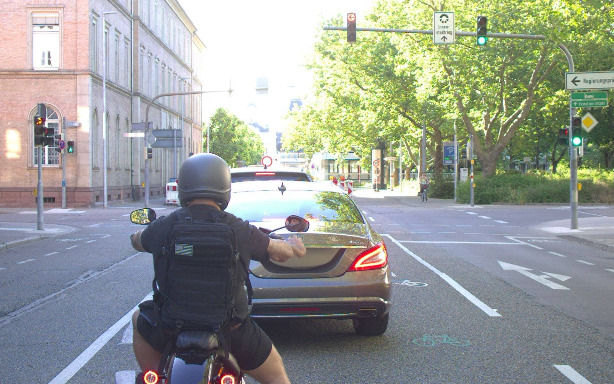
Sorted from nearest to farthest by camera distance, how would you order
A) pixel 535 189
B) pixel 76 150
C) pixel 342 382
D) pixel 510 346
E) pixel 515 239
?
1. pixel 342 382
2. pixel 510 346
3. pixel 515 239
4. pixel 76 150
5. pixel 535 189

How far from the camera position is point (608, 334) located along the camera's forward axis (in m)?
10.7

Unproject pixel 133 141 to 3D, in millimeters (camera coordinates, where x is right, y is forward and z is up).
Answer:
(-9038, 57612, 2452)

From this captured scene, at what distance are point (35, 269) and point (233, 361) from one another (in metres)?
13.7

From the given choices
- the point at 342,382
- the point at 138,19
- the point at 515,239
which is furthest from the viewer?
the point at 138,19

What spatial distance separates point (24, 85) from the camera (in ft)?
158

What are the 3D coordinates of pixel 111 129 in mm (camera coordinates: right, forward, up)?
(-9070, 51353, 2716)

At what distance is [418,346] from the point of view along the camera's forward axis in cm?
975

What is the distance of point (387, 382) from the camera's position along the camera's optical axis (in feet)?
26.3

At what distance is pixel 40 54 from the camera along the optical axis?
48.4m

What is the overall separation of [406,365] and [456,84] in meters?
49.3

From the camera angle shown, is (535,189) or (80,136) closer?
(80,136)

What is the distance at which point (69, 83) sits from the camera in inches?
1903

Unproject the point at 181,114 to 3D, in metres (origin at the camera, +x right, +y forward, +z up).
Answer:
(-8.53, 75.69, 5.06)

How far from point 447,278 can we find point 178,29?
205ft

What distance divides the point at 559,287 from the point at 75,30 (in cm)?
3681

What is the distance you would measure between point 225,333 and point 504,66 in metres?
46.6

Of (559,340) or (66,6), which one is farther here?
(66,6)

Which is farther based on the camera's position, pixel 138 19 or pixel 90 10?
pixel 138 19

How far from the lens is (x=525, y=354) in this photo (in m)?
9.35

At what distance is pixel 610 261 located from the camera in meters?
20.3

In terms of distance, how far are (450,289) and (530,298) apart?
1.23 m

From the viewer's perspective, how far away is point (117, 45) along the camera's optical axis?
5381cm
